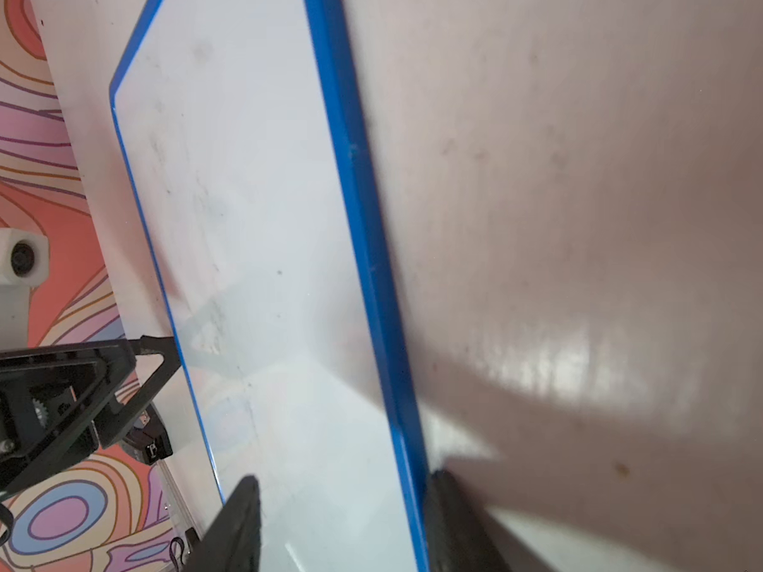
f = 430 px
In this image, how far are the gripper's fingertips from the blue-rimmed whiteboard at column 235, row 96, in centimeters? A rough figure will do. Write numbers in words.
Ten centimetres.
